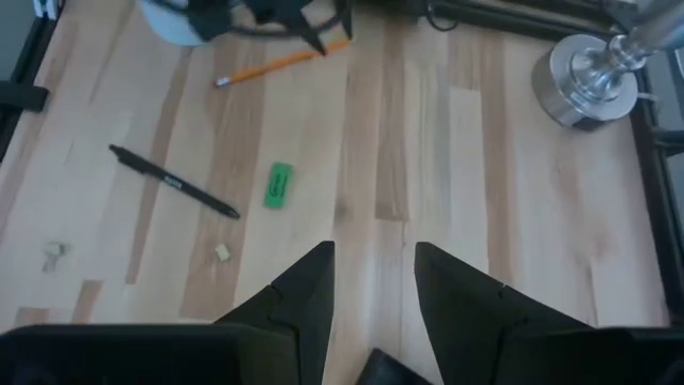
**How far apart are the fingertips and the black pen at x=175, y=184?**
about 29.5 cm

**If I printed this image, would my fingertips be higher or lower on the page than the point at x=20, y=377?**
higher

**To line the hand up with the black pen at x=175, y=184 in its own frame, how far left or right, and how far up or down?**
17.7 cm to the left, then 5.5 cm down

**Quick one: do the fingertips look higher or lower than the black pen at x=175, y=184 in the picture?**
lower

